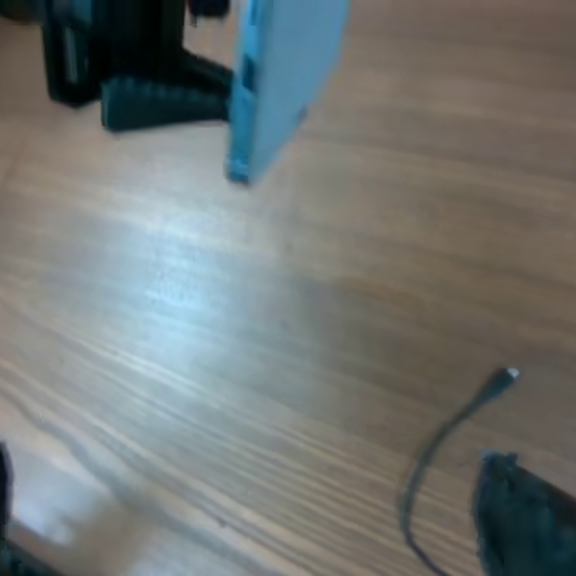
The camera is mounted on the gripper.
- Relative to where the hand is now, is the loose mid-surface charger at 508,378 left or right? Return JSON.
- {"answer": "right"}
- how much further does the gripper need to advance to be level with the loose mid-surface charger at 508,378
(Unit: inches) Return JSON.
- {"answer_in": 11.4}
